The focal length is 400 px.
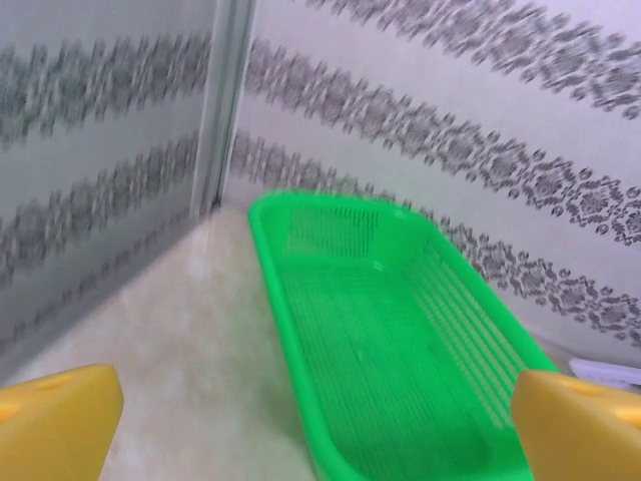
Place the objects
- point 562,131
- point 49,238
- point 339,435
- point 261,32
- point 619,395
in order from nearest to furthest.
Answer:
point 619,395
point 339,435
point 49,238
point 562,131
point 261,32

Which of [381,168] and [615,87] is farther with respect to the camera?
[381,168]

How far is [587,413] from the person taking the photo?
0.232 ft

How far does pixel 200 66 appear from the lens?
0.51m

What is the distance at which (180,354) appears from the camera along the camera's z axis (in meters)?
0.39

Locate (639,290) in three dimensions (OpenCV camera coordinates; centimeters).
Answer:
(44.0, 6.2, 52.6)

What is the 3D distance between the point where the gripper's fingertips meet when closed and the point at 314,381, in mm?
329

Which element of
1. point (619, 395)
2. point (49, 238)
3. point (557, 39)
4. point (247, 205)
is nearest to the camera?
point (619, 395)

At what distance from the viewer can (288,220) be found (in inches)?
20.18

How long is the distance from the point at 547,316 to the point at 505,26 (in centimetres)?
40.6

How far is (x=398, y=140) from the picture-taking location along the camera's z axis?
1.757 feet

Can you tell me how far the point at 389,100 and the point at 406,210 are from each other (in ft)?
0.50

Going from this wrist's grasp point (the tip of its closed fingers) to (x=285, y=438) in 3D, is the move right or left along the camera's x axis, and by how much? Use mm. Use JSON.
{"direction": "left", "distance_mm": 26}

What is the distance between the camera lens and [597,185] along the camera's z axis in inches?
19.02

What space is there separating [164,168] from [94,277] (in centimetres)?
16.6

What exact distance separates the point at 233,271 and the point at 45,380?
16.98 inches

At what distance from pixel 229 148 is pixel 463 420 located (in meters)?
0.49

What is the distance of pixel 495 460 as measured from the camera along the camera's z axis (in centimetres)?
38.2

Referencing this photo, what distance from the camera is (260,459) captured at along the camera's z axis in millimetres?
334

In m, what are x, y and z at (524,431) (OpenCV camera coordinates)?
(0.049, 0.044, 0.091)

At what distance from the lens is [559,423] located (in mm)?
78

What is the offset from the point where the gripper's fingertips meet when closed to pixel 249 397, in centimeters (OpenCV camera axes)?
(-6.2, 11.3, 28.3)

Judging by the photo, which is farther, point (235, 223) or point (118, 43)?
point (235, 223)

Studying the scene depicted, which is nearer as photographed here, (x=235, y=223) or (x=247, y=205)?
(x=235, y=223)

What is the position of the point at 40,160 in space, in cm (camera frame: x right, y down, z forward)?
(-24.1, -7.3, 34.4)

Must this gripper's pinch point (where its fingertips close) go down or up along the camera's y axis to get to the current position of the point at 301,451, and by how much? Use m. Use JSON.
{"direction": "down", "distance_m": 0.150}

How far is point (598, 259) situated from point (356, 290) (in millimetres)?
329
